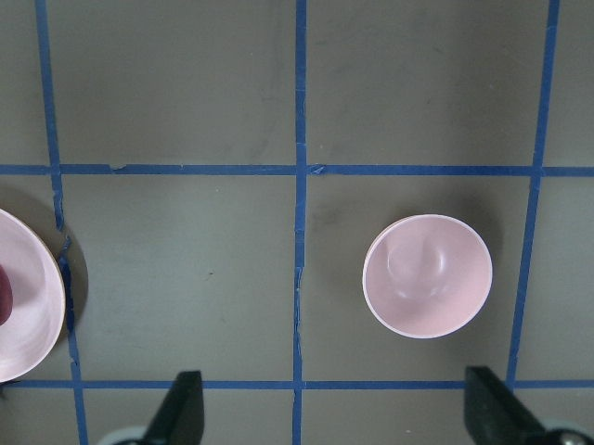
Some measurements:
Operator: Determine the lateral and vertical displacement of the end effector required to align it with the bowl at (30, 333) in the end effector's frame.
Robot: 30.0 cm to the left and 8.9 cm down
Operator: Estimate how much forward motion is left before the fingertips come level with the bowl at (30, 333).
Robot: around 28.5 cm
